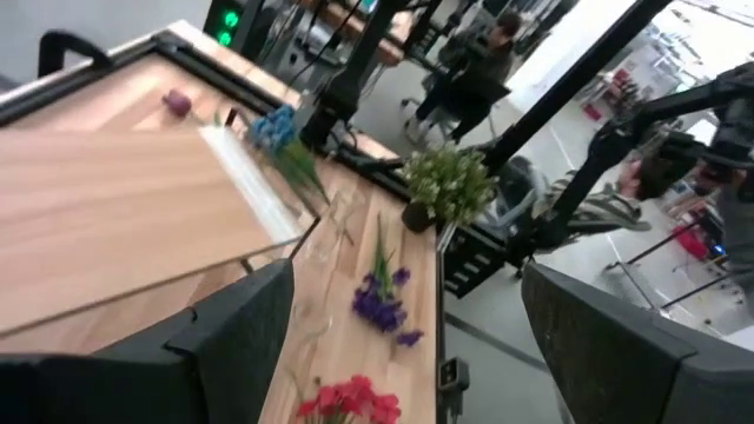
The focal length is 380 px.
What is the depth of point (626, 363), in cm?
7.4
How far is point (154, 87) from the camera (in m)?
0.70
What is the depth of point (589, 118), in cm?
500.9
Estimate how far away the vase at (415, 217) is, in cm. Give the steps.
Actual size ≈ 6.7 cm
Edges: (406, 205), (424, 228)
Size in pixels = √((424 - 406)² + (228 - 205)²) = 29 px
Depth = focal length × actual size / size in pixels = 380 × 6.7 / 29 = 87.8 cm
